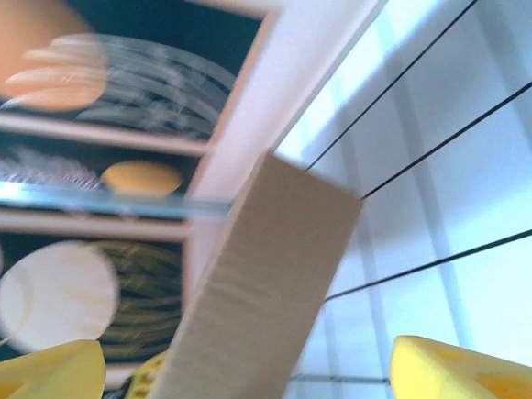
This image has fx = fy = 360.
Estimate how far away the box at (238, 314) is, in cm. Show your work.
Real span ~ 5.2 cm
Edges: (195, 294), (303, 344)
Apparent span = sqrt((303 - 195)**2 + (344 - 294)**2) = 119 px
Distance = focal length * real span / apparent span = 360 * 5.2 / 119 = 15.7 cm
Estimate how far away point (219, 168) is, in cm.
82.6
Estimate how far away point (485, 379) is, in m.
0.069
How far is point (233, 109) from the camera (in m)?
0.634
